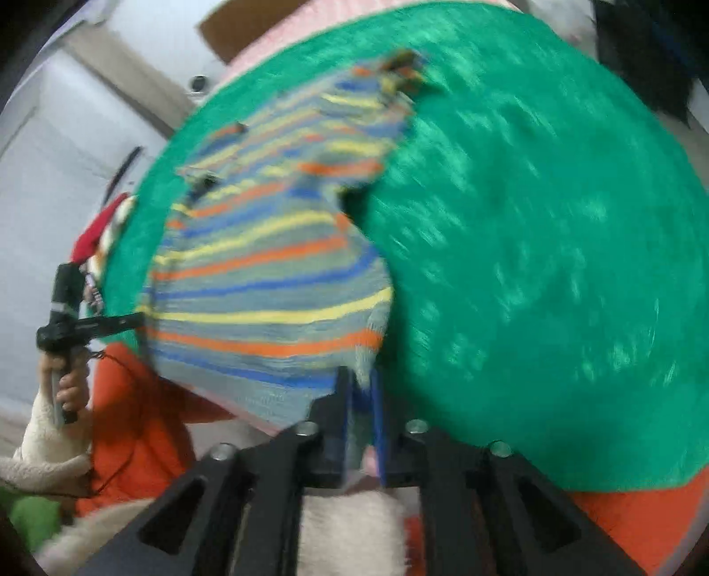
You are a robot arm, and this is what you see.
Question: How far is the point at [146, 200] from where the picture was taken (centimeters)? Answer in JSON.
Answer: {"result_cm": 55.5}

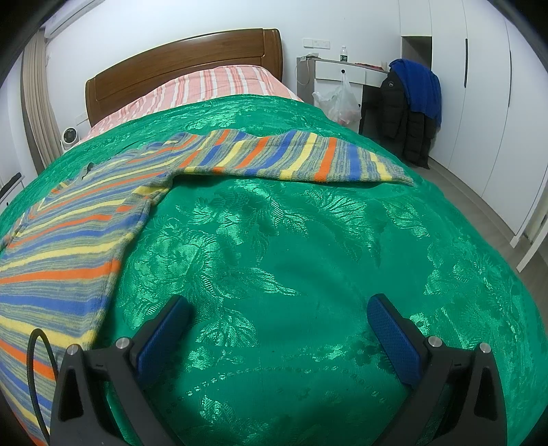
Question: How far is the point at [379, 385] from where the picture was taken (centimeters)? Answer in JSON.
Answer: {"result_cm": 7.0}

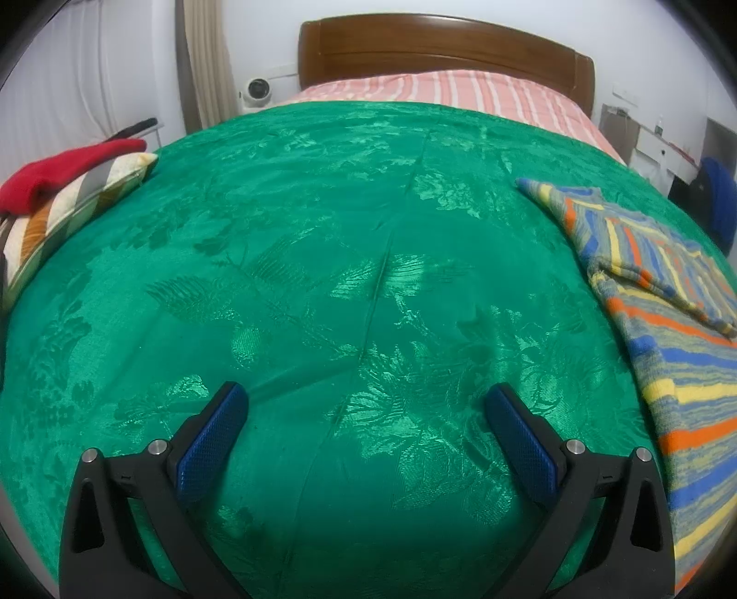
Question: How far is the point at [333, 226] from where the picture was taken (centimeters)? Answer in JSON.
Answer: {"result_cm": 17.5}

